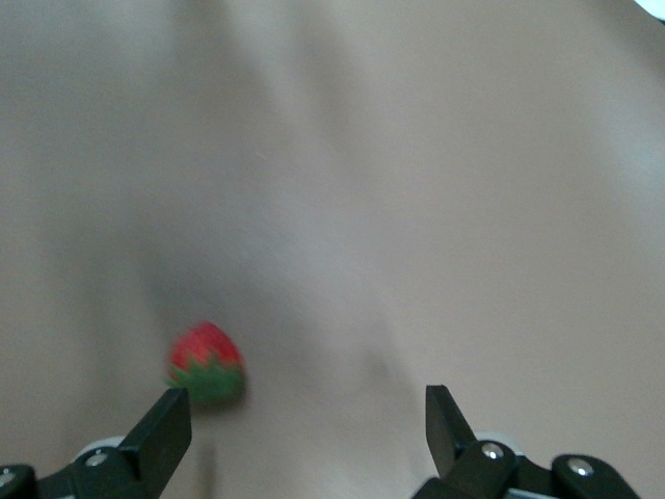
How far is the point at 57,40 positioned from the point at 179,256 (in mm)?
170

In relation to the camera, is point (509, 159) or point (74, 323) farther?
point (509, 159)

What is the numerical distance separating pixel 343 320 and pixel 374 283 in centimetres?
2.6

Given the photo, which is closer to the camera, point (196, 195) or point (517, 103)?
point (196, 195)

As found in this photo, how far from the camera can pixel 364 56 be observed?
26.6 cm

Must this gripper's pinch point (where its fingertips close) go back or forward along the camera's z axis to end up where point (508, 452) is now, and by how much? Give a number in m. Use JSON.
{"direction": "back", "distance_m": 0.061}

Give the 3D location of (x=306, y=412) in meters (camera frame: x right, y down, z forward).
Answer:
(-0.013, 0.073, 0.181)

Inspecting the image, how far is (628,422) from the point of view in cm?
19.0

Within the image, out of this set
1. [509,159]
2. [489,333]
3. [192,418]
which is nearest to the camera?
[192,418]

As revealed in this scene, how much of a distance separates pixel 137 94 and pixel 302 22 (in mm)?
120

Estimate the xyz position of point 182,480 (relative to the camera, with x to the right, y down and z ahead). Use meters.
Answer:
(-0.064, 0.096, 0.167)

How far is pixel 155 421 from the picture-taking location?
0.413 feet

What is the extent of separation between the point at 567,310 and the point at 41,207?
0.924 ft

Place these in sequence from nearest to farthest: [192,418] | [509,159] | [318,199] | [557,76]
[192,418], [318,199], [509,159], [557,76]

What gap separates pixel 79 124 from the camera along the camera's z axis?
0.749 feet

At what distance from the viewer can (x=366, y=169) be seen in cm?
23.4

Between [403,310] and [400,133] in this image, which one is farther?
[400,133]

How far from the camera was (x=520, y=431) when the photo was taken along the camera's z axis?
18.6 centimetres

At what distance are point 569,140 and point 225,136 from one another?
0.215 m

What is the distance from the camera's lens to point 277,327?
19.5 centimetres

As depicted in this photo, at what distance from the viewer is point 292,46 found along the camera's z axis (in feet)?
0.867

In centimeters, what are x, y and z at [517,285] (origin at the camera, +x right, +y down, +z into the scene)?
(9.8, 1.8, 21.4)

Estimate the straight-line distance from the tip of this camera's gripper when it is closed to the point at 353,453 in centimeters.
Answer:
3.7

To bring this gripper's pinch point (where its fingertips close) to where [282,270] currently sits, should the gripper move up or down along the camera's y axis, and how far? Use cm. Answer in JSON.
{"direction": "up", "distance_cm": 5.0}

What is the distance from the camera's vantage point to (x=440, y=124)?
0.251 m

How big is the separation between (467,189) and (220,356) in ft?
0.532

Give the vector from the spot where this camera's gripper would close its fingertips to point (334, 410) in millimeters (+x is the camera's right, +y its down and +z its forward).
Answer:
(10, 12, 18)
